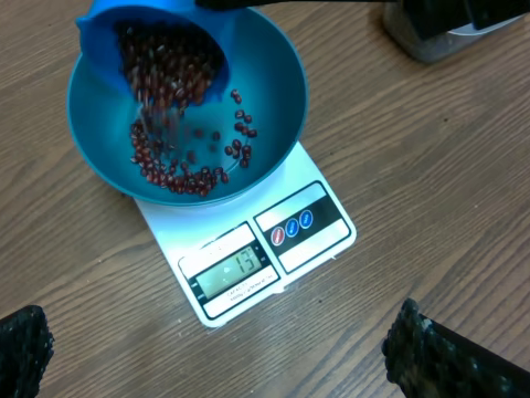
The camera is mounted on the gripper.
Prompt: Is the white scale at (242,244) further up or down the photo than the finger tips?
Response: The white scale at (242,244) is further up in the photo.

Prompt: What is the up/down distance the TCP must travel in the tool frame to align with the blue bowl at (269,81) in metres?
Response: 0.030m up relative to the gripper axis.

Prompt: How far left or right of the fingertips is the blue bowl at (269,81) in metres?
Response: Close to 0.036m right.

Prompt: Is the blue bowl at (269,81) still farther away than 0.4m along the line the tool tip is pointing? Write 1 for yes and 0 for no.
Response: 0

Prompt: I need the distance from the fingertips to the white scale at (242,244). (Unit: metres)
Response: That's about 0.205m.

